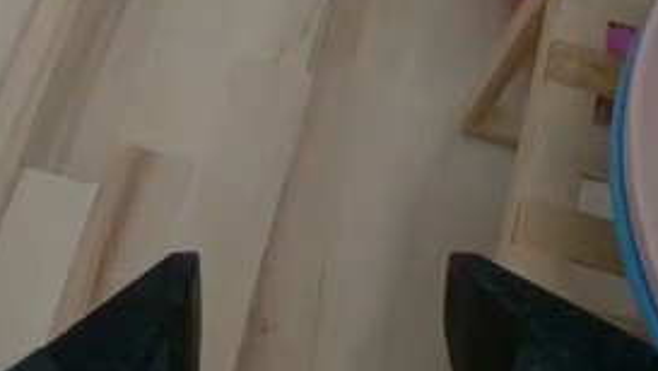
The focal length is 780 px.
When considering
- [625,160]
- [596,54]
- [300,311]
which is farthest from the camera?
[300,311]

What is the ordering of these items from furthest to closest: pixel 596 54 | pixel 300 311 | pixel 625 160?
1. pixel 300 311
2. pixel 596 54
3. pixel 625 160

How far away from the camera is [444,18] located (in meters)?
0.447

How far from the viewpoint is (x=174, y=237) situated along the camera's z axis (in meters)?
0.396

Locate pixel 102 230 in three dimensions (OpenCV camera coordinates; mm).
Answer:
(-117, 23, 394)

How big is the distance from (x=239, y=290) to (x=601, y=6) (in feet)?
0.713

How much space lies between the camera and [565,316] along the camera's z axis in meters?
0.087

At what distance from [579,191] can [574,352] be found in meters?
0.171

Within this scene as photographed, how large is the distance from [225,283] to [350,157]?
0.307 feet

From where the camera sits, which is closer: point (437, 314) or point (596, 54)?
point (596, 54)

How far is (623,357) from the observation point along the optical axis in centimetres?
7.7

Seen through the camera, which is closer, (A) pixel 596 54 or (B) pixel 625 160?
(B) pixel 625 160

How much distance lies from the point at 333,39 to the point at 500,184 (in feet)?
0.394

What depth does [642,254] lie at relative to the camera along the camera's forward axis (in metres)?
0.194

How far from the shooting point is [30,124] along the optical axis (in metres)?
0.408

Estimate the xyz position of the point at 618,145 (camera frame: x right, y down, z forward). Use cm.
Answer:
(7.4, -1.0, 20.9)

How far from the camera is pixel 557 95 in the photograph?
250 mm

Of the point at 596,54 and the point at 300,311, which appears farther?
the point at 300,311

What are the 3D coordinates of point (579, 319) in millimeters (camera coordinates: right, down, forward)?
(27, 14, 87)

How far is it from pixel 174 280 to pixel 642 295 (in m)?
0.142

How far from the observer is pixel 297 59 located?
1.417 feet

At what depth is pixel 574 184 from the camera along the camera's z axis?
0.241 meters

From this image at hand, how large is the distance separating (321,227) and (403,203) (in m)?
0.045
